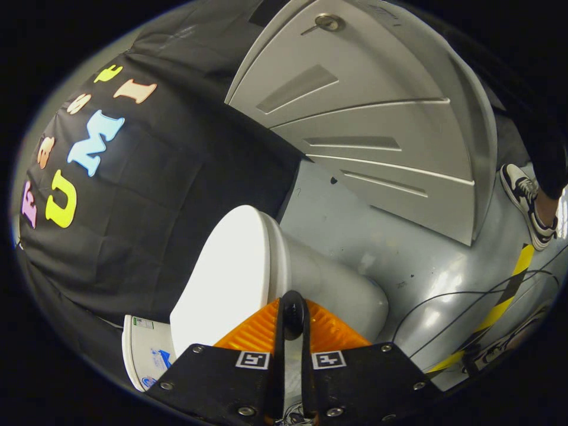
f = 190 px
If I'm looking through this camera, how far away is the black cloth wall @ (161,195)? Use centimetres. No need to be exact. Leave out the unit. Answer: 81
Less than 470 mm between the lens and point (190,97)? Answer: no
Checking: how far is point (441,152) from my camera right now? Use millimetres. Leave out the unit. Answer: 127
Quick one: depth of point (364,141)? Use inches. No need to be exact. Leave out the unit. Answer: 8
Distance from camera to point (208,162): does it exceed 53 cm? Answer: yes
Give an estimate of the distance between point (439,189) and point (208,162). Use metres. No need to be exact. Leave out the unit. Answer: 0.96
